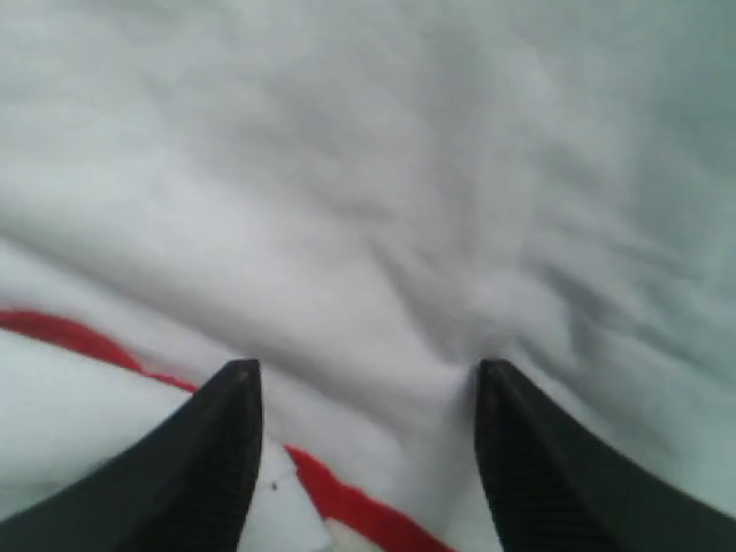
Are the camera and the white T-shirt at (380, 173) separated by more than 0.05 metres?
yes
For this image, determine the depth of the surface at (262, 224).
0.122 metres
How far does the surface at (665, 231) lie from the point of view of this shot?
0.109 metres
